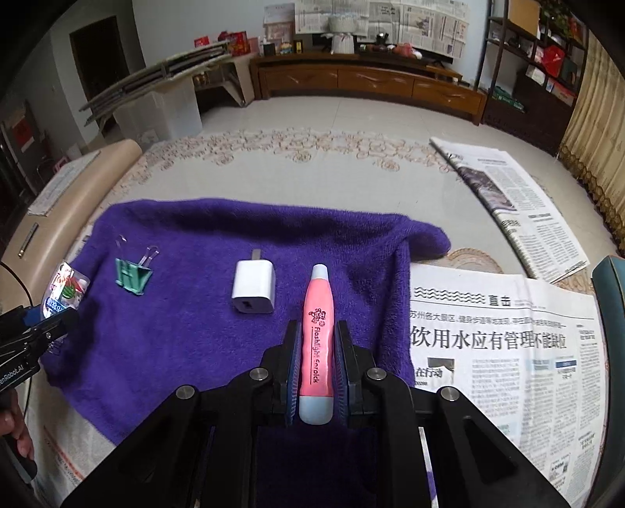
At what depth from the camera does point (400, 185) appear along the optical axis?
250 millimetres

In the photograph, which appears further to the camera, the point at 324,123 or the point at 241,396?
the point at 324,123

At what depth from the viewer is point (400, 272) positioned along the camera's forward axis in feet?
0.480

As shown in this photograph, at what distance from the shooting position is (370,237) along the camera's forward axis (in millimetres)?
172

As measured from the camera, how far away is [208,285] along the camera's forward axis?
0.180 metres

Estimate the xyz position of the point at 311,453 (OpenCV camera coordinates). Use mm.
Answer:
(-3, 113, 114)

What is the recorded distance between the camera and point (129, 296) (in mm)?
176

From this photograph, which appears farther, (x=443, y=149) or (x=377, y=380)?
(x=443, y=149)

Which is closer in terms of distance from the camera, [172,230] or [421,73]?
[172,230]

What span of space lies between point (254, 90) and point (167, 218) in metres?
1.921

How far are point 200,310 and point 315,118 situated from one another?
1469mm

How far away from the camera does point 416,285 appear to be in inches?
7.08

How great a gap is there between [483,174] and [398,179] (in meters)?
0.144

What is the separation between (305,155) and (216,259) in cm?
18.0

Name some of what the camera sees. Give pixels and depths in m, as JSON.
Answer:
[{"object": "purple towel", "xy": [188, 313], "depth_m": 0.167}, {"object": "white charger", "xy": [254, 287], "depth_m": 0.149}, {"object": "pink pen", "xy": [317, 344], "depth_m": 0.115}]

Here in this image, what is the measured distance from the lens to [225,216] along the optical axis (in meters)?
0.191

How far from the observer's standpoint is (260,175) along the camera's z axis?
267mm

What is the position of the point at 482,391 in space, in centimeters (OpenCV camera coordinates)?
(12.1, 9.1, 12.8)
